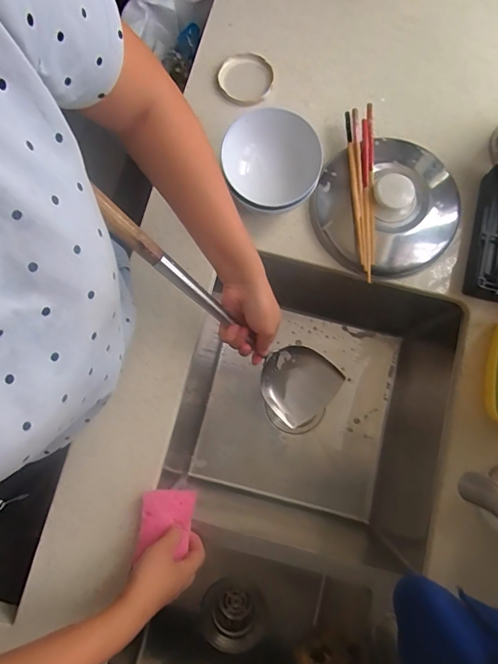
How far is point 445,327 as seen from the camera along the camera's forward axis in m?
0.686

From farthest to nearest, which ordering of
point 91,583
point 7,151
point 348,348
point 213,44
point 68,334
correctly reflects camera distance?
point 348,348, point 213,44, point 91,583, point 68,334, point 7,151

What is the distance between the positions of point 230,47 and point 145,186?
256 mm

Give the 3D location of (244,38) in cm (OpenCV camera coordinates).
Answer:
(-0.7, -45.7, 64.2)

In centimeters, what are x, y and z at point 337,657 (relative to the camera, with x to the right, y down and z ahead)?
(10.5, 38.3, 48.2)

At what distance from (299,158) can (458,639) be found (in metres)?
0.525

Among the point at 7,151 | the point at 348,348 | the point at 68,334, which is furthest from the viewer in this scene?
the point at 348,348

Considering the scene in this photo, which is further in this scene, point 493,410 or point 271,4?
point 271,4

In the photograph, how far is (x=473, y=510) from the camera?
0.499 metres

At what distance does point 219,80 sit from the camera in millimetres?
625

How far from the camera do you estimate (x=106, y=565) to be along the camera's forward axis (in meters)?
0.508

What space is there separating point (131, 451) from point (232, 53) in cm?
60.9

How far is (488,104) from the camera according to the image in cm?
63.5

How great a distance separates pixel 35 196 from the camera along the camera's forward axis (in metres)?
0.228

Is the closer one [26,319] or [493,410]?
[26,319]

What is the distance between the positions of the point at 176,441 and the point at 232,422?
0.107 m

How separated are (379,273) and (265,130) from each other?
0.804 feet

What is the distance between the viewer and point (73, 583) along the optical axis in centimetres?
50.1

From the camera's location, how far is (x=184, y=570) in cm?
45.4

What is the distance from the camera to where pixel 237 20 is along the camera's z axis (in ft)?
2.131

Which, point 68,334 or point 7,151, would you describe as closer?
point 7,151

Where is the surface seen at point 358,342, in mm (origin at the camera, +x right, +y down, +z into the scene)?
(207, 19, 776)

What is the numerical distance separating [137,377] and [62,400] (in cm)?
28.4
